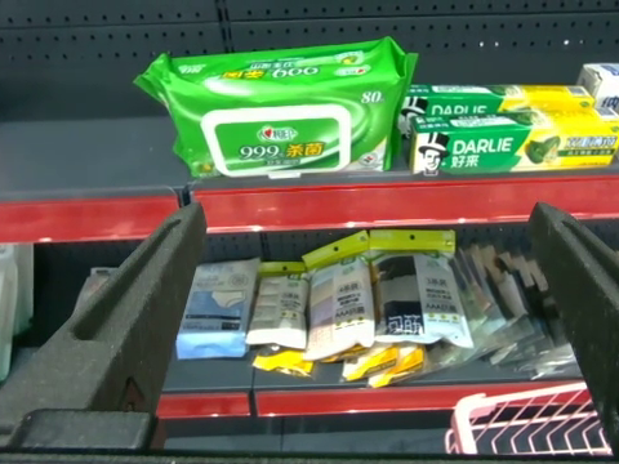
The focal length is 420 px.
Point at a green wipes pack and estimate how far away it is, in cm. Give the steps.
Location: (284, 111)
Opposite edges: (173, 119), (401, 102)
Size in the image = sqrt((401 - 173)^2 + (119 - 102)^2) = 229 px
Real size ≈ 18.0 cm
Distance from the camera = focal length * real size / size in the image = 420 * 18.0 / 229 = 33.0 cm
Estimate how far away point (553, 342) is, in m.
0.80
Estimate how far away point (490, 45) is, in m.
0.60
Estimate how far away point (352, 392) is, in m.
0.72
